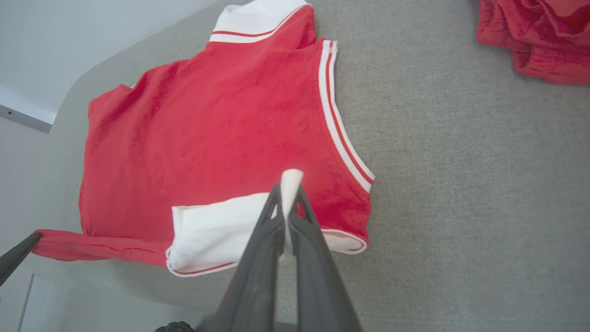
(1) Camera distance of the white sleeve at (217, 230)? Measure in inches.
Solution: Around 5.4 in.
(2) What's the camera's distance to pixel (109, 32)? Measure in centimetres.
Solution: Around 58.7 cm.
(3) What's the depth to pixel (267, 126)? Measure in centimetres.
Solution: Around 24.1 cm.
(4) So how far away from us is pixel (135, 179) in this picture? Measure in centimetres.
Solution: Around 29.8 cm.
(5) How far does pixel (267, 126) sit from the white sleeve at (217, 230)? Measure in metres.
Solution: Around 0.138 m.
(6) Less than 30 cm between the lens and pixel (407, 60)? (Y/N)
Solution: Y.
